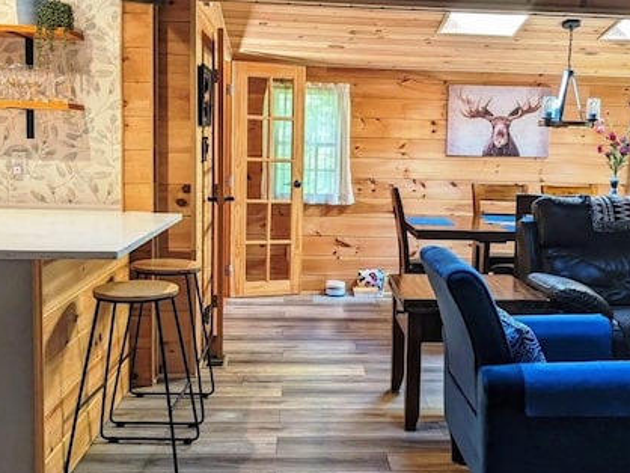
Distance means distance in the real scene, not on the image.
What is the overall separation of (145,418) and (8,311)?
1057mm

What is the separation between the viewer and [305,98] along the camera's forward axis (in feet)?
18.5

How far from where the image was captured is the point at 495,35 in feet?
16.6

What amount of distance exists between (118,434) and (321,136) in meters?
3.51

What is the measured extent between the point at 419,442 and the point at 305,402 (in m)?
0.68

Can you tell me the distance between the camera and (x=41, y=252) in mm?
2147

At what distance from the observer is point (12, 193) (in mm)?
3504

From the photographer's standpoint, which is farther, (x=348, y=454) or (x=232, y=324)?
(x=232, y=324)

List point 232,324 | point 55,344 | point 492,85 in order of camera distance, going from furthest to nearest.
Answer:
1. point 492,85
2. point 232,324
3. point 55,344

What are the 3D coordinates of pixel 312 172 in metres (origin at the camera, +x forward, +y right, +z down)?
(5.88, -0.01, -0.59)

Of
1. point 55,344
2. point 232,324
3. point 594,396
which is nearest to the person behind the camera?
point 594,396

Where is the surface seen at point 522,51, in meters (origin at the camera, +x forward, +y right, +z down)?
(5.35, 1.78, -1.59)

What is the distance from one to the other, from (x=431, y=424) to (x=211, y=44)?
2695mm

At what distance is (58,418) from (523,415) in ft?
5.43

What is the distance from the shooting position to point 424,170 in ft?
19.6

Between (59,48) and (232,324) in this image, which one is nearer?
(59,48)

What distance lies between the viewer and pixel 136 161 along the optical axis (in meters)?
3.41

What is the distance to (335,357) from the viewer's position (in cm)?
402

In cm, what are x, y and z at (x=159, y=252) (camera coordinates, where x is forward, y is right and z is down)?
(352, -82, 8)

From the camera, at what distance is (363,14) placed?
471 cm

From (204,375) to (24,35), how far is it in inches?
78.5

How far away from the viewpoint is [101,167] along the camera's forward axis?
345cm
